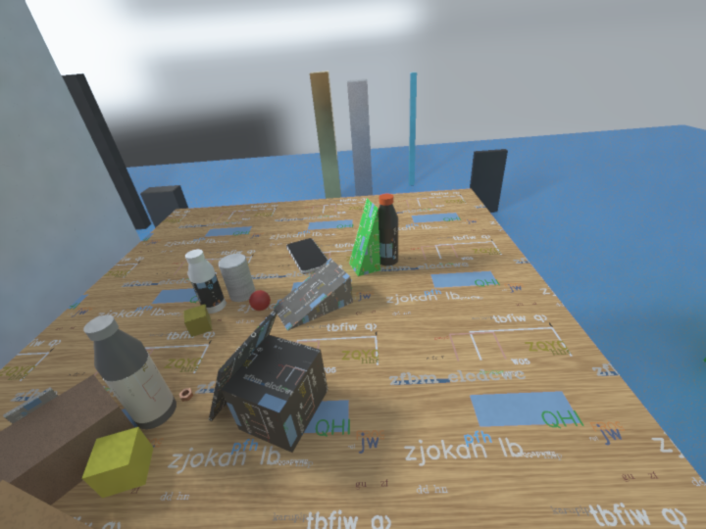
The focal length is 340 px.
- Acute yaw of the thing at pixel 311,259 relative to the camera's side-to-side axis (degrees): 66
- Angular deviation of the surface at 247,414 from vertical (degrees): 0
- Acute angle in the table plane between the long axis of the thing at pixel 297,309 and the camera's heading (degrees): 63
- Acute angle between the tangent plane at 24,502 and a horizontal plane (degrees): 72
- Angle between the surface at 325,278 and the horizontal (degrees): 24
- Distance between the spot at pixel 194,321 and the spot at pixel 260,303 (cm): 12
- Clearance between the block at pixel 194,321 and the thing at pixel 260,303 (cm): 8
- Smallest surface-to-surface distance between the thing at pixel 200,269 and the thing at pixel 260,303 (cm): 6
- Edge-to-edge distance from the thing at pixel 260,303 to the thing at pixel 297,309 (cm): 1
